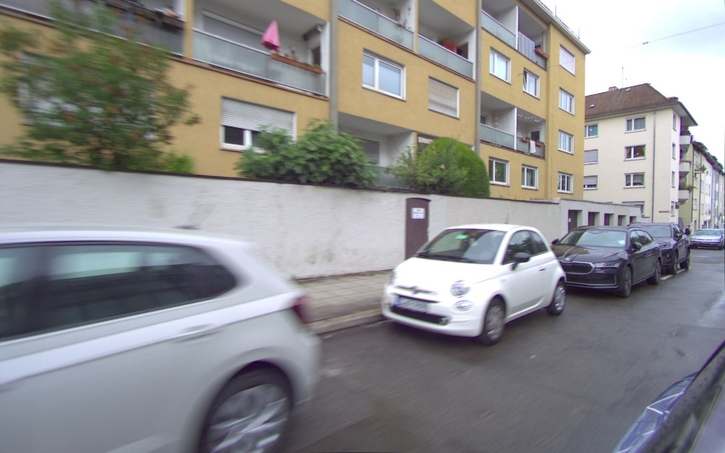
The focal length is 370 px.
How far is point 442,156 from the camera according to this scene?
11.5m

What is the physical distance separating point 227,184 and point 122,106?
211cm

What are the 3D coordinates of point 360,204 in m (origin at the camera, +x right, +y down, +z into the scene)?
(0.06, -0.42, 9.20)

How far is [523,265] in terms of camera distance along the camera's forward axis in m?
5.27

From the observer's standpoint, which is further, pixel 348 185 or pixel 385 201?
pixel 385 201

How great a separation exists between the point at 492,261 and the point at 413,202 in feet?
18.9

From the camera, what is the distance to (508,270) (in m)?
4.98

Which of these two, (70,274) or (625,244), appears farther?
(625,244)

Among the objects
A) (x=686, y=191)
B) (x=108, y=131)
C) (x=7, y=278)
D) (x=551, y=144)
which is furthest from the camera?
(x=686, y=191)

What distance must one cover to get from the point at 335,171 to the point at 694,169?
59.4 m

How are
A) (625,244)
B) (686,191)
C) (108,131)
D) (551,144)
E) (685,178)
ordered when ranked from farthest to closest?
(685,178)
(686,191)
(551,144)
(625,244)
(108,131)

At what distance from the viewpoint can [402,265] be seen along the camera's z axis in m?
5.38

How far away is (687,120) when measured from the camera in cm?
4115

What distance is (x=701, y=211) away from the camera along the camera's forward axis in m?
51.1

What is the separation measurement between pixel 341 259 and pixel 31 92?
6074 millimetres

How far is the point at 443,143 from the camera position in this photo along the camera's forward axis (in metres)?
13.6

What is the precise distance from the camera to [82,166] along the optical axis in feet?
18.2

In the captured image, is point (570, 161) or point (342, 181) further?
point (570, 161)

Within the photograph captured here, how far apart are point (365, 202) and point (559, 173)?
835 inches

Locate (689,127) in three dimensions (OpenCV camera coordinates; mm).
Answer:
(40112, -10966, 45270)

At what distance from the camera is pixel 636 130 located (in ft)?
132

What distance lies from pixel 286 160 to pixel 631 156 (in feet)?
150

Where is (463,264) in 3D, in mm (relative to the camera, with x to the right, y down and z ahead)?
(1378, 532, 4864)
